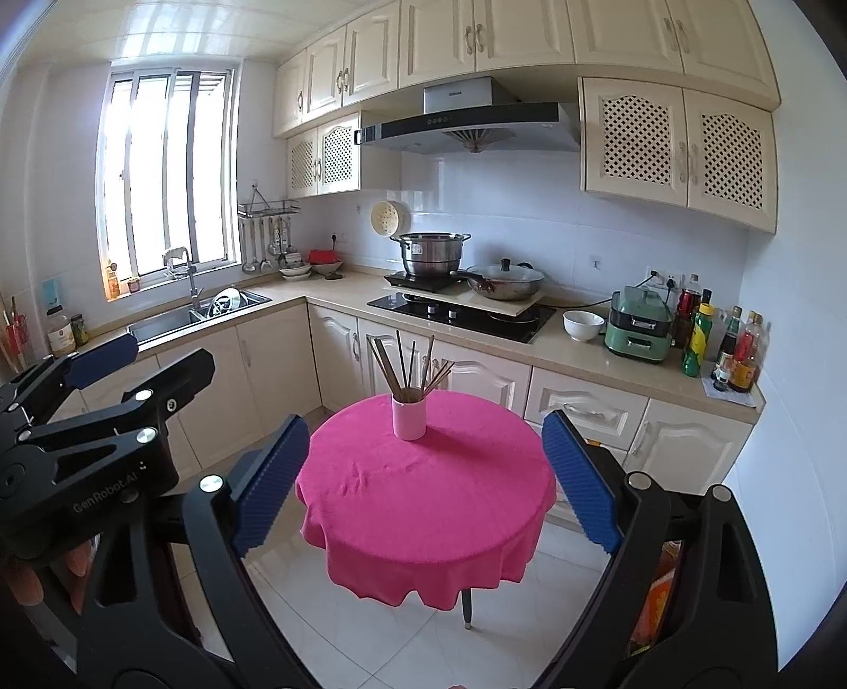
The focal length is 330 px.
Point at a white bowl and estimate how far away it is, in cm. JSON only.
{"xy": [583, 326], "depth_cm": 104.4}
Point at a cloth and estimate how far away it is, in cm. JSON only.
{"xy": [436, 515], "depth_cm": 54.8}
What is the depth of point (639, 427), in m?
0.838
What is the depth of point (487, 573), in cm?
48.2
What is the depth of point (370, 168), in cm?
158.7
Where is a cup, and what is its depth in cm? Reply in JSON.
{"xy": [410, 415], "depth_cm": 73.9}
